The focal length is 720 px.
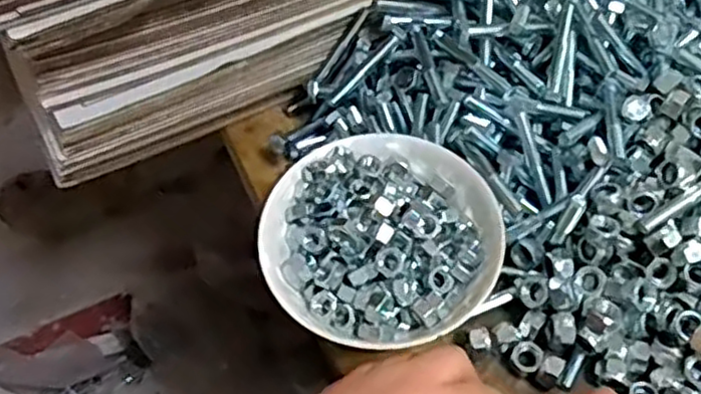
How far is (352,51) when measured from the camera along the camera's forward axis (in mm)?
505

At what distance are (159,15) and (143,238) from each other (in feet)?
1.94

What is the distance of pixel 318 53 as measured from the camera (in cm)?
50.9

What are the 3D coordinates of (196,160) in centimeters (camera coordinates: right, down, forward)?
(-19.2, -4.7, 92.1)

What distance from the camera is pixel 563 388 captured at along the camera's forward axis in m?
0.40

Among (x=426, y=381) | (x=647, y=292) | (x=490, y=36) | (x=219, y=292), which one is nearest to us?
(x=426, y=381)

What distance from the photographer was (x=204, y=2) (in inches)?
17.80

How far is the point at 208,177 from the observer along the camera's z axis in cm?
95.3

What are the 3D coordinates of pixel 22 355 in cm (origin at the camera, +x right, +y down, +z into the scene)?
(-45.2, 21.8, 105.3)

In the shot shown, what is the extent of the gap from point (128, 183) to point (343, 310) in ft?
1.87

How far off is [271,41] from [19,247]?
1.880 ft

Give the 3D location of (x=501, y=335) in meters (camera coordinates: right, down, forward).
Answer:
(0.087, 0.079, 0.410)

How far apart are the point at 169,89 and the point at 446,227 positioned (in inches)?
7.86

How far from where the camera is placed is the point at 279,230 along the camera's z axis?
0.42 m

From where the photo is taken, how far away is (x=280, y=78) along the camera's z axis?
50.5 centimetres

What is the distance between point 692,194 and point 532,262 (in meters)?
0.10

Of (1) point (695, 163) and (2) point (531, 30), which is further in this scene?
(2) point (531, 30)

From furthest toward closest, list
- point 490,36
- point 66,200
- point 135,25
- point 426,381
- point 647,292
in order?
point 66,200, point 490,36, point 135,25, point 647,292, point 426,381

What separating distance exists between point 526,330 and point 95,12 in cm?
29.7

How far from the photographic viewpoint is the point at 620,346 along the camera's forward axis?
40.2cm

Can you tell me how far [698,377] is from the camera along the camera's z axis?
386mm

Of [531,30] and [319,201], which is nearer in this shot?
[319,201]

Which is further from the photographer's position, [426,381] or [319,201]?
[319,201]
